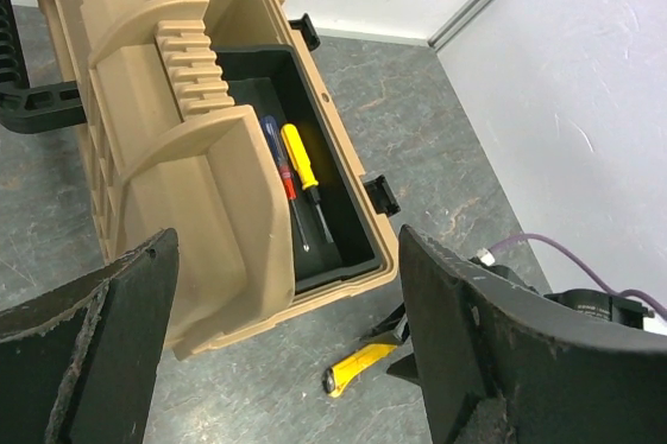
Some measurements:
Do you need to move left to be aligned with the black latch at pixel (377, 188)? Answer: no
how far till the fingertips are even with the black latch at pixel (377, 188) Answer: approx. 27.8 cm
